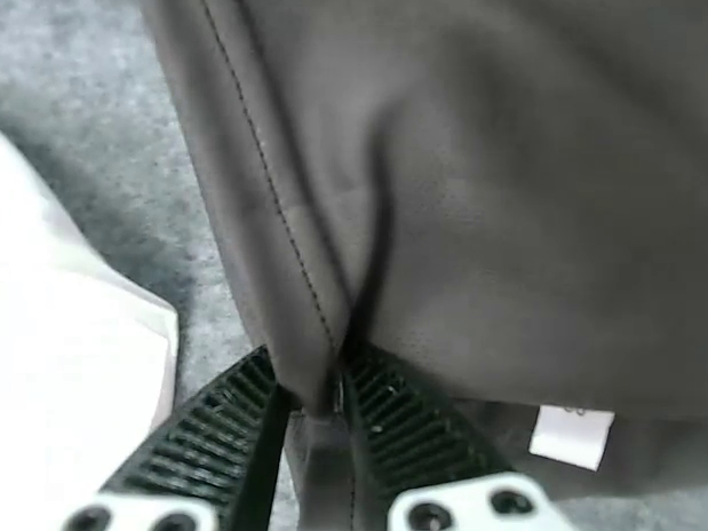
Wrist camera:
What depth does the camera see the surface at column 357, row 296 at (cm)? Close to 11.1 cm.
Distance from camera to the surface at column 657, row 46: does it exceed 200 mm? No.
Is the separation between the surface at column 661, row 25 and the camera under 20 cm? Yes.
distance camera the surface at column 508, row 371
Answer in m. 0.114 m or so.
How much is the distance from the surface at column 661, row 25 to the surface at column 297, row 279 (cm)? I'd say 8.5 cm.
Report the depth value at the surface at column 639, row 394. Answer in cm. About 11.6 cm.
